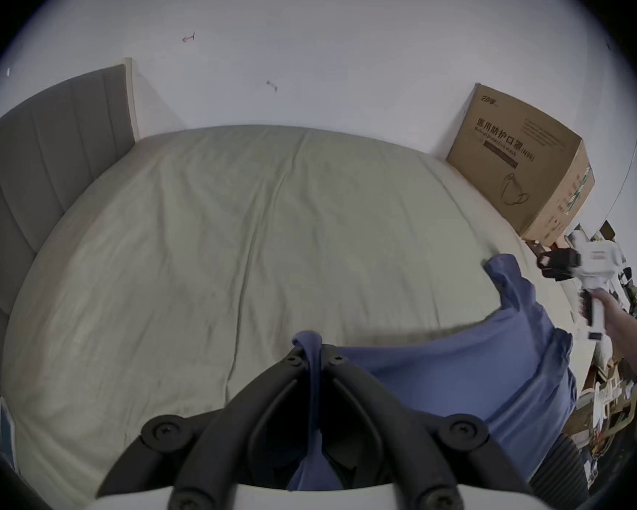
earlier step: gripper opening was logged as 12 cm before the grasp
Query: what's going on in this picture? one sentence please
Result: a black gripper is holding part of a piece of blue fabric over a bed with a pale green sheet, while a hand on the right holds another gripper-like device.
Query: Any idea how far the point at 476,365 is from the pale green sheet at 227,245?
Result: approx. 0.385 m
Query: Depth of the point at 476,365 from the viewer?
Result: approx. 0.206 m
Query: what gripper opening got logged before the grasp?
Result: 12 cm
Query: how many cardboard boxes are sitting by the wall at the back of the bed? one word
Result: one
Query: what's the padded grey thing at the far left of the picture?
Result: a headboard
